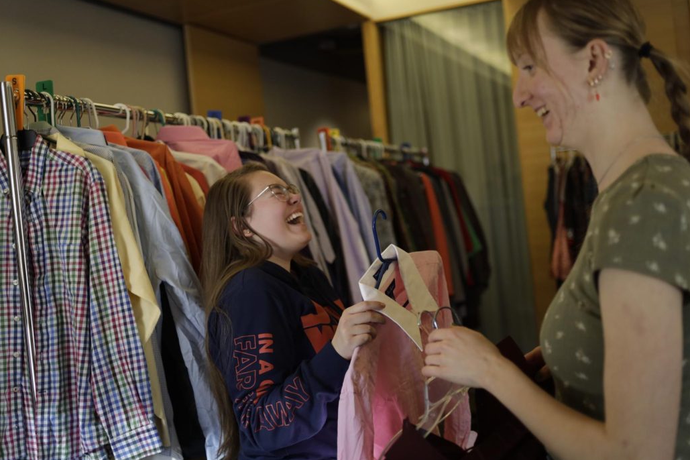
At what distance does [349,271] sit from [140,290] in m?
1.33

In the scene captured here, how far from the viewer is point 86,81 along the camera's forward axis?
4078mm

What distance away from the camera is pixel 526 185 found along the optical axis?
476 cm

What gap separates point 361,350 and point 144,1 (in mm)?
3478

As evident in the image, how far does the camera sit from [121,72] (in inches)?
171

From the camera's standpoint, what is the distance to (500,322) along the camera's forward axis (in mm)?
4970

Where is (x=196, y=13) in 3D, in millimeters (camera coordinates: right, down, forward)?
(-957, -1391, 4575)

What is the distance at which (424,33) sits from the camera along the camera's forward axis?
5239 mm

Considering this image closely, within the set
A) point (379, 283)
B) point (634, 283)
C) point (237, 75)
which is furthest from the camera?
point (237, 75)

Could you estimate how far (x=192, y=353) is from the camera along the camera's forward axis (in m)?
2.07

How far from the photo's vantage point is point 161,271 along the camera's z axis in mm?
2057

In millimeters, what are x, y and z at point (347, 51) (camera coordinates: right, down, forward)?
(21, -1816, 7211)

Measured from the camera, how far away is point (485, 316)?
5030 millimetres

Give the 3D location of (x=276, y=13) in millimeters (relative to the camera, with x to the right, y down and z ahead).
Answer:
(-457, -1451, 4750)

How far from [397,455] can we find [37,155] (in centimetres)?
132

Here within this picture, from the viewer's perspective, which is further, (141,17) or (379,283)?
(141,17)

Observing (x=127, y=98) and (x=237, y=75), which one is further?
(x=237, y=75)

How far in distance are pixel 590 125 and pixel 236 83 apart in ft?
14.5

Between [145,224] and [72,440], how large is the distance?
2.02 feet

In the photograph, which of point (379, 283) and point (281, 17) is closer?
point (379, 283)

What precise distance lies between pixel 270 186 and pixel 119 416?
0.72 metres

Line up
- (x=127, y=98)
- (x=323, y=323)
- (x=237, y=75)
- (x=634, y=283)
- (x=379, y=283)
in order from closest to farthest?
(x=634, y=283) < (x=379, y=283) < (x=323, y=323) < (x=127, y=98) < (x=237, y=75)

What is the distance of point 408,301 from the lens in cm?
154
